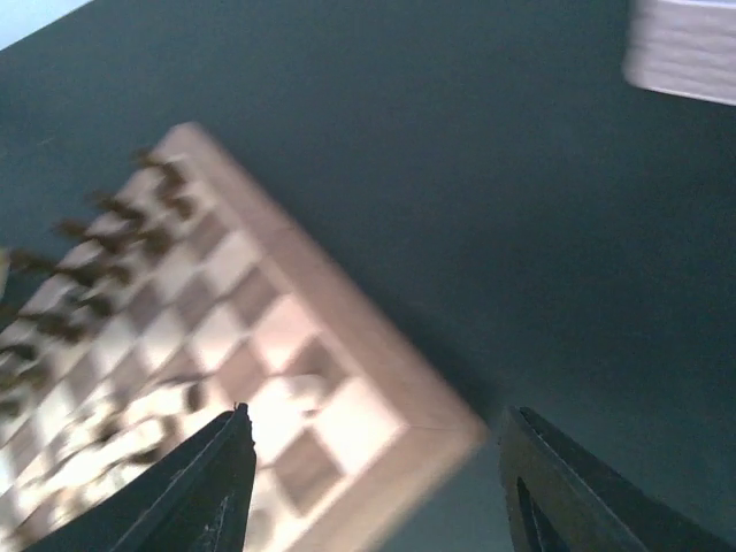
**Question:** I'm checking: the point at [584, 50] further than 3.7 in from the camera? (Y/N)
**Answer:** Y.

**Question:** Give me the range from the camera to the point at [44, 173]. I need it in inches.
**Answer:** 17.1 in.

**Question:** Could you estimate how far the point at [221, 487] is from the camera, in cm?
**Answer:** Somewhere near 7.6 cm.

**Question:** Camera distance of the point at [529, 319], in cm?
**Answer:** 20.4 cm, roughly.

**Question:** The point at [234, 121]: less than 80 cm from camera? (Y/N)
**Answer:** Y.

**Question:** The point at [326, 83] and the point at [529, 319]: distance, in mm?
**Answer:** 208 mm or so.

